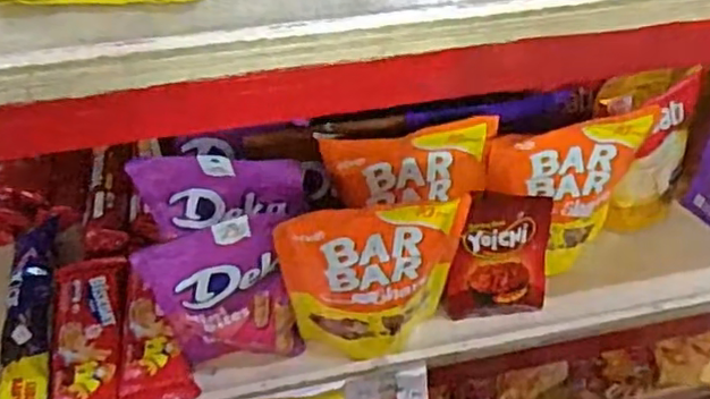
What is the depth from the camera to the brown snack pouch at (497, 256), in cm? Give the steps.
Edges: (492, 191), (492, 315)
Real size across the view ≈ 12.1 cm
Size in pixels = 315 - 191 = 124 px
Focal length ≈ 700 px
Depth = focal length × real size / size in pixels = 700 × 12.1 / 124 = 68.3 cm
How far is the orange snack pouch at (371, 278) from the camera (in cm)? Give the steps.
Edges: (272, 240), (460, 240)
Real size across the view ≈ 16.3 cm
Size in pixels = 460 - 272 = 188 px
Depth = focal length × real size / size in pixels = 700 × 16.3 / 188 = 60.7 cm
